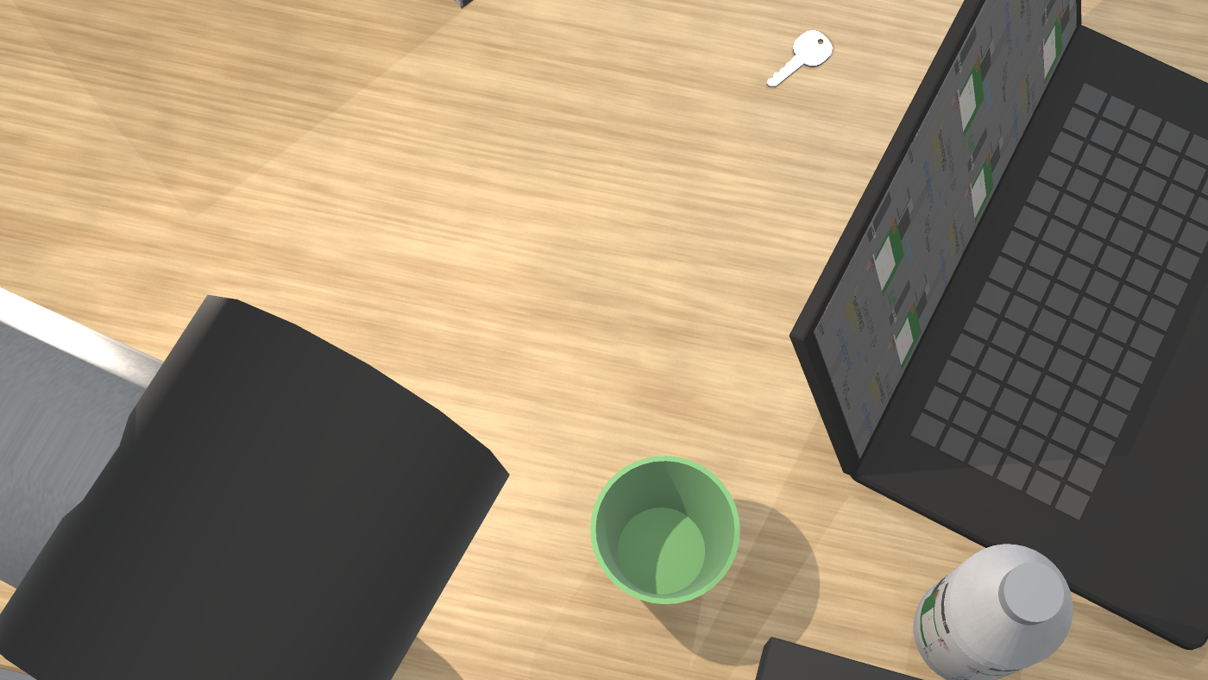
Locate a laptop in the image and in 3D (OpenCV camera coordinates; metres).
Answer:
(1034,311), at (0.267, -0.018, 1.055)

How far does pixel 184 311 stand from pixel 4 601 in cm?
20.5

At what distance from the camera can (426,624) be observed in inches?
39.97

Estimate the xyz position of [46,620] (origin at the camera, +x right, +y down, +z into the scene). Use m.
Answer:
(-0.128, 0.064, 0.390)

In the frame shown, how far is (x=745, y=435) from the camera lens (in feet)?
3.434

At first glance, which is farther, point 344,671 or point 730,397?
point 730,397

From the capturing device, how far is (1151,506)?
3.350ft

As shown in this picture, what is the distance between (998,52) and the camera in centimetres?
96.1

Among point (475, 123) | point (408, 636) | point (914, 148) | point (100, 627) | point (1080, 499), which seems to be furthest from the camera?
point (475, 123)

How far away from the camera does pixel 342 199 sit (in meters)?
1.091

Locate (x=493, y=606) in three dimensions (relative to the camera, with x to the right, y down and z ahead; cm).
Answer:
(-6.6, 15.9, 101.8)

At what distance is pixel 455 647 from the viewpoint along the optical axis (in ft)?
3.318

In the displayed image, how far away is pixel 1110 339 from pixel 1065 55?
0.192m

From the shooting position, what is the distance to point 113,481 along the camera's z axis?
404 millimetres

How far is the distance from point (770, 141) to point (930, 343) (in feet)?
0.554

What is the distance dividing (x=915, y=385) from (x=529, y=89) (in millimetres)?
314

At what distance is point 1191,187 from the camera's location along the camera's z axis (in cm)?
107.7

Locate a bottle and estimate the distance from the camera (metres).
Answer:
(993,614), 0.877 metres

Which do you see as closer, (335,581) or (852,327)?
(335,581)
